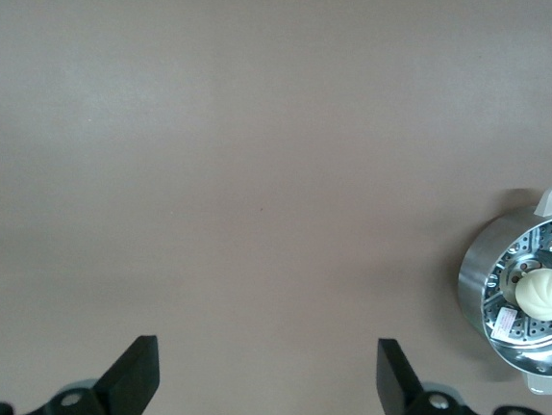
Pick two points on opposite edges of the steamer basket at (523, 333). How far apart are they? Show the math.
Actual span ≈ 27.5 cm
Opposite edges: (529, 207), (529, 389)
Span in pixels = 389 - 207 = 182 px
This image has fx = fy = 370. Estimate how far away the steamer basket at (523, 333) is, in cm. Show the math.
Depth = focal length * actual span / span in pixels = 370 * 27.5 / 182 = 55.9 cm
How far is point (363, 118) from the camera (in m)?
0.535
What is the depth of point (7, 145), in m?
0.536
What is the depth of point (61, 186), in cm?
54.9
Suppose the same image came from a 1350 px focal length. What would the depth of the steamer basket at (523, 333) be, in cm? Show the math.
Depth = focal length * actual span / span in pixels = 1350 * 27.5 / 182 = 204.0 cm
